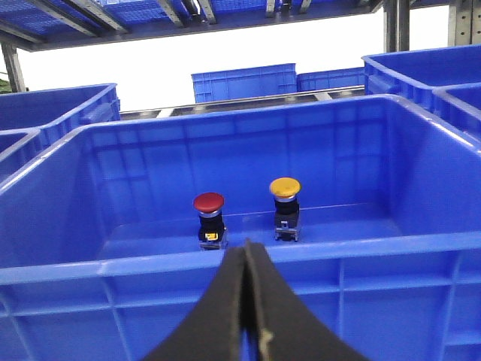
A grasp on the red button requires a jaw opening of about 4 centimetres.
